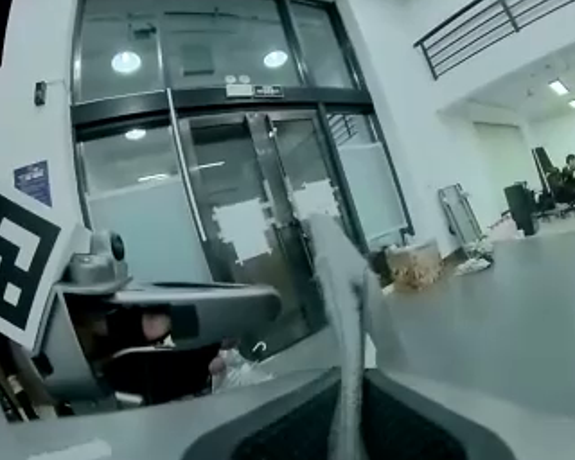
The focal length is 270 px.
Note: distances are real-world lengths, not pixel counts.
distance from the spot at pixel (318, 69) to the spot at pixel (318, 196) = 6 ft
camera depth of the spot at pixel (414, 90) = 12 ft
the spot at pixel (514, 374)-to-spot at pixel (491, 29) depth gap = 5 ft
the spot at pixel (254, 4) to the spot at pixel (514, 374) dist = 16 ft
the spot at pixel (173, 252) camera range = 8 ft
